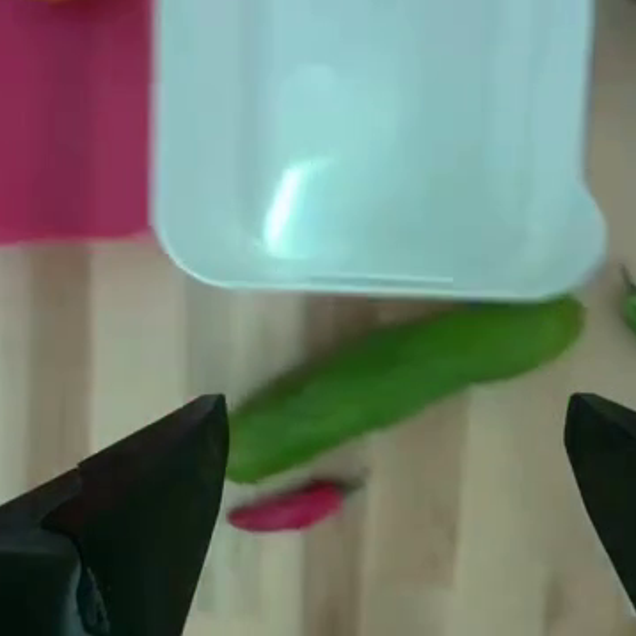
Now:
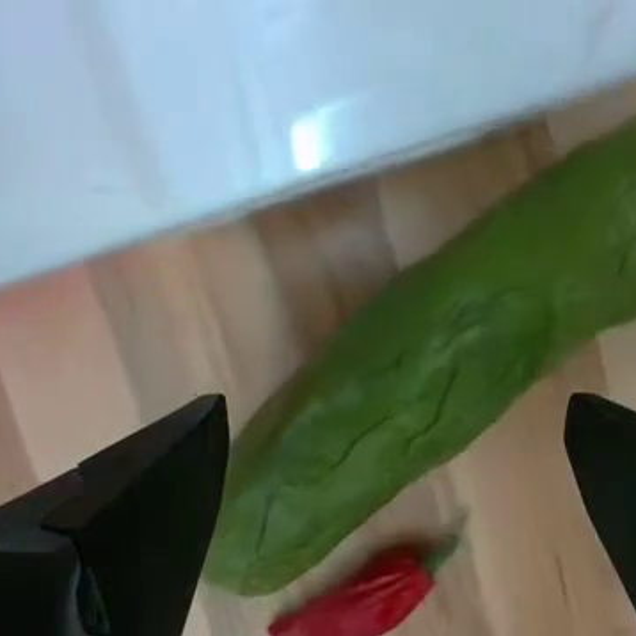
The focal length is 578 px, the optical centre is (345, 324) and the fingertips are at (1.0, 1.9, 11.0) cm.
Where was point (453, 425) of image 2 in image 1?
[390, 412]
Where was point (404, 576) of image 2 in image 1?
[324, 497]
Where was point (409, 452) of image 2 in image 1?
[366, 420]
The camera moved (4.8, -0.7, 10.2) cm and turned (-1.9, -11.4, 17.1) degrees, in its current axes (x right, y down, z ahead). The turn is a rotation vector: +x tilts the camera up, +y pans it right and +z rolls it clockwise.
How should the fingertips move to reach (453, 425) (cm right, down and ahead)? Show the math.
In image 1: (390, 412)
Lens distortion: small
Corrected for the turn = (390, 412) rotated by (1.9, 11.4, -17.1) degrees = (529, 361)
Shift in x = 529 - 453 = 76 px
Pixels from centre = 529 - 345 = 184 px
Depth = (focal length · move right - pixels from centre · move ahead) / shift = (578 · 4.8 - 184 · 10.2) / 76 = (2774.4 - 1876.8) / 76 = 897.6 / 76 = 11.8 cm
Right of the camera = (x - centre x) · depth / focal length = (453 - 345) · 11.8 / 578 = 2.2 cm
Down from the camera = (y - centre y) · depth / focal length = (425 - 324) · 11.8 / 578 = 2.1 cm
From the fingertips = (right, down, depth) - fingertips = (2.2, 2.1, 11.8) - (1.0, 1.9, 11.0) = (1.2, 0.2, 0.8) cm
Between the fingers? maybe
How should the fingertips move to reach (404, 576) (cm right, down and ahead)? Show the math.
In image 1: (324, 497)
Lens distortion: small
Corrected for the turn = (324, 497) rotated by (1.9, 11.4, -17.1) degrees = (488, 461)
Shift in y = 461 - 576 = -115 px
Pixels from centre = 461 - 324 = 137 px
Depth = (focal length · move down - pixels from centre · move ahead) / shift = (578 · (-0.7) - 137 · 10.2) / (-115) = (-404.6 - 1397.4) / (-115) = -1802 / (-115) = 15.7 cm
Right of the camera = (x - centre x) · depth / focal length = (404 - 345) · 15.7 / 578 = 1.6 cm
Down from the camera = (y - centre y) · depth / focal length = (576 - 324) · 15.7 / 578 = 6.8 cm
From the fingertips = (right, down, depth) - fingertips = (1.6, 6.8, 15.7) - (1.0, 1.9, 11.0) = (0.6, 4.9, 4.7) cm
Between the fingers? no
